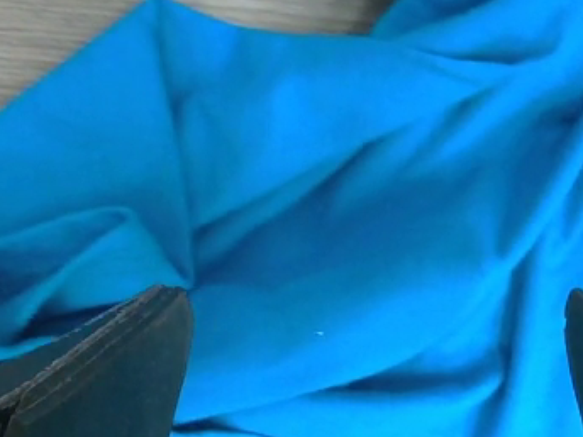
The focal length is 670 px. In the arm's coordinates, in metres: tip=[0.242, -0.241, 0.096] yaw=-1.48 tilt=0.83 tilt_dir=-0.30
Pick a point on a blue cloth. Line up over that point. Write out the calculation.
Blue cloth: pixel (380, 207)
Going straight down, the gripper lands at: (307, 267)
Gap right in the picture ≈ 0.027 m
Gap up in the picture ≈ 0.017 m
Picture right, in the arm's axes = (cos(yaw), sin(yaw)) = (cos(-1.48), sin(-1.48)) = (0.091, -0.996)
Picture up, in the arm's axes = (-sin(yaw), cos(yaw)) = (0.996, 0.091)
Move = gap right * picture right + gap up * picture up = 0.027 * (0.091, -0.996) + 0.017 * (0.996, 0.091) = (0.019, -0.025) m
New position = tip + move = (0.242, -0.241) + (0.019, -0.025) = (0.261, -0.266) m
Length of the move = sqrt(0.019^2 + (-0.025)^2) = 0.031 m
Lined up already (within 0.02 m)? 0.031 >= 0.02, so no
